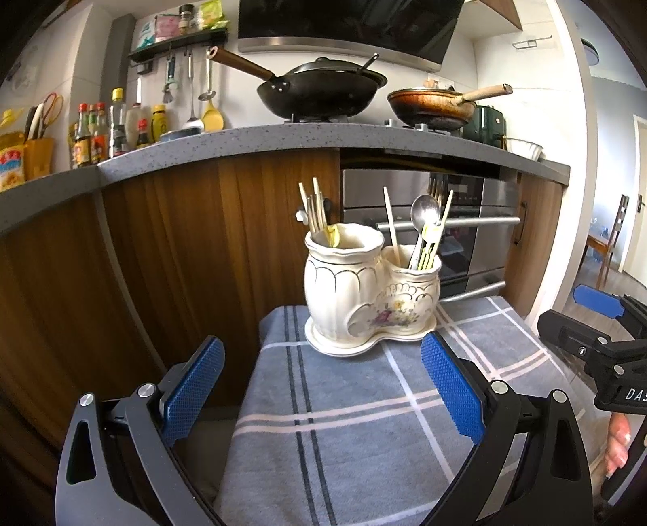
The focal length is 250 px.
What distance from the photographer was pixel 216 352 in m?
0.099

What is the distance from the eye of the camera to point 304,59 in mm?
732

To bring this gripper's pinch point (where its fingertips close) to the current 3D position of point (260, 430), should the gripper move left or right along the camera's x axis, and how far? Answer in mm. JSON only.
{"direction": "left", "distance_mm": 64}

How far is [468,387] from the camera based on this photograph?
67 millimetres

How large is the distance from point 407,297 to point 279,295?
296 millimetres

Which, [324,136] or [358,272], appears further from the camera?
[324,136]

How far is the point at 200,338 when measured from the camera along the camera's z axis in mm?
497

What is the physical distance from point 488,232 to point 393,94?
533 mm

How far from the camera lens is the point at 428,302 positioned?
10.93 inches

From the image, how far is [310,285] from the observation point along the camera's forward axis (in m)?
0.270

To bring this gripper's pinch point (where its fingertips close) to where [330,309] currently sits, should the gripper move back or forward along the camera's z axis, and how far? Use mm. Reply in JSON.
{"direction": "forward", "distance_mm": 131}

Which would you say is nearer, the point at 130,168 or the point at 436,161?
the point at 130,168

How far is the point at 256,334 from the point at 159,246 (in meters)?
0.281

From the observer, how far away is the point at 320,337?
1.013 ft

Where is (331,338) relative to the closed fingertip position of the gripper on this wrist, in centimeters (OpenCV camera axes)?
(1.0, 5.1, 16.3)

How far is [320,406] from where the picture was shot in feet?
0.789

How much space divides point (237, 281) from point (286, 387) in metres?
0.262

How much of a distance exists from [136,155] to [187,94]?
0.628m

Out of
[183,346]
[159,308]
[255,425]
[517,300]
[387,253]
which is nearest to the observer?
[255,425]

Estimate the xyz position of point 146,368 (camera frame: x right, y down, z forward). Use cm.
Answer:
(-41.0, 23.4, 43.2)

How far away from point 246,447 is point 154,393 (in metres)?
0.185

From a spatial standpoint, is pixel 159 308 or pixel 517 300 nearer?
pixel 159 308

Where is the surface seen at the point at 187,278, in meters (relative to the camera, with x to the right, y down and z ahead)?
(-0.265, 0.021, 0.432)

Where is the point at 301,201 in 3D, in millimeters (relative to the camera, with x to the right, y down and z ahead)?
(-39, -117, 432)

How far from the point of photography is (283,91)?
49.5cm

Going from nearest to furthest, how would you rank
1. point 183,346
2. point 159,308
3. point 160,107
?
point 159,308 < point 183,346 < point 160,107

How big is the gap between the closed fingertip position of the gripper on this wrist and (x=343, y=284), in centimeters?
12.0
